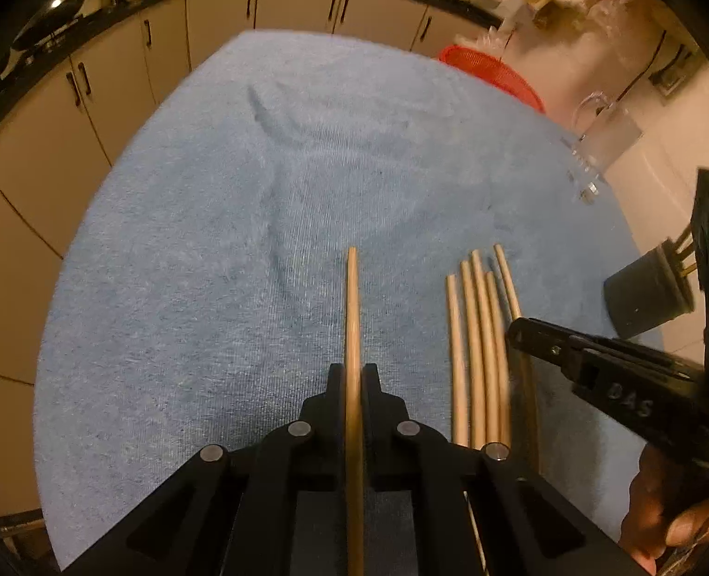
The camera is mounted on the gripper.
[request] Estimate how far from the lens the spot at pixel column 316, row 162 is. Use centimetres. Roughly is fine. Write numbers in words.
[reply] Eighteen centimetres
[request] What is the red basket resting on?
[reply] The red basket is on the table covered with blue cloth, near its far edge.
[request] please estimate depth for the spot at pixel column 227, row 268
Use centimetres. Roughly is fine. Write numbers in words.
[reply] Fourteen centimetres
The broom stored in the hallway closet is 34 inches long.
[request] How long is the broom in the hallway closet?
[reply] 34 inches
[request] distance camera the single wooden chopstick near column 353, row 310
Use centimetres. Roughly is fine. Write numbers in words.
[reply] Fourteen centimetres
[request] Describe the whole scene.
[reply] A black gripper is over a table covered in blue cloth, with a thin wooden stick between its jaws. More wooden sticks are lined up to the right, where a hand is holding another black gripper. A red basket, a clear jug and a dark cup sit near the edge of the table, and pale cabinets are in the background.
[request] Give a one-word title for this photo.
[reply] Chopsticks
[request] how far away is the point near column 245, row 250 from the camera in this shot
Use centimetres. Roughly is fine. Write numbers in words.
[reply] Fourteen centimetres
